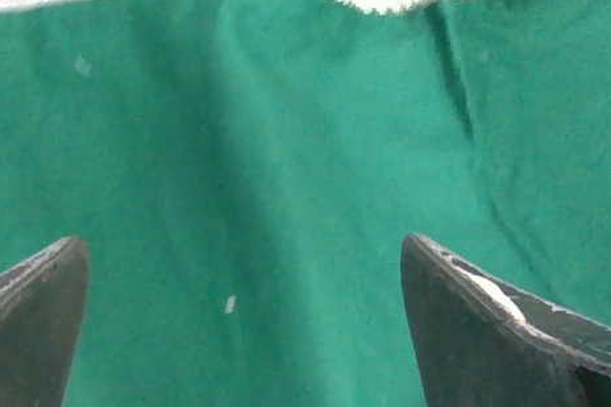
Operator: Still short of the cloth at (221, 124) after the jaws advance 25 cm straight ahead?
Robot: No
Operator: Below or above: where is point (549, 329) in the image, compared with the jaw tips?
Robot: Below
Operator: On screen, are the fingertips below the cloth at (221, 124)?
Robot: Yes
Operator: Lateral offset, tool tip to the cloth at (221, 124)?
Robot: Left by 1.0 cm
